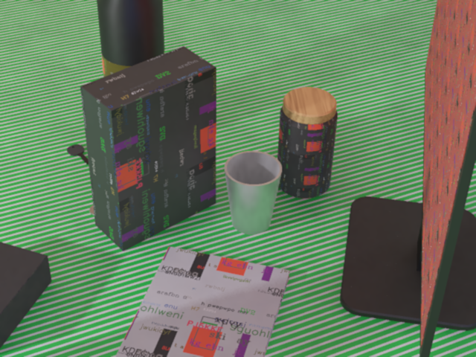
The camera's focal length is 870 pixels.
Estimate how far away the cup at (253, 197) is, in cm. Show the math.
Physical size ≈ 10.8 cm
Opposite edges: (253, 151), (253, 233)
Size in the image = 233 - 151 = 82 px
Distance from the camera = focal length * physical size / size in the image = 870 * 10.8 / 82 = 114.6 cm
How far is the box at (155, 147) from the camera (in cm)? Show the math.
Physical size ≈ 16.6 cm
Opposite edges: (88, 155), (216, 141)
Size in the image = sqrt((216 - 88)^2 + (155 - 141)^2) = 129 px
Distance from the camera = focal length * physical size / size in the image = 870 * 16.6 / 129 = 112.0 cm
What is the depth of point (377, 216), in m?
1.170
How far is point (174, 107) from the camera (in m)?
1.050
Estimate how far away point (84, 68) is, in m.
1.471
